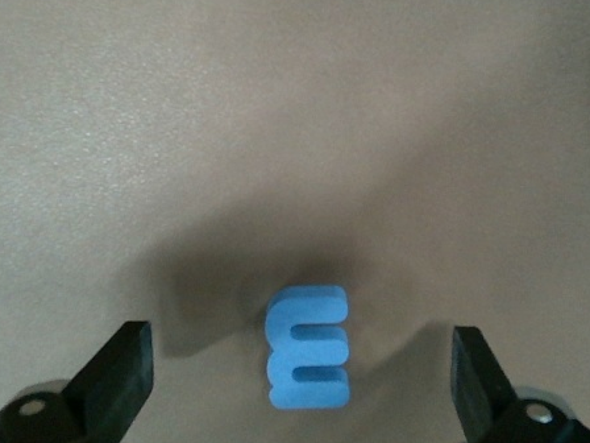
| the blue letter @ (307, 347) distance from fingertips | 0.7in |
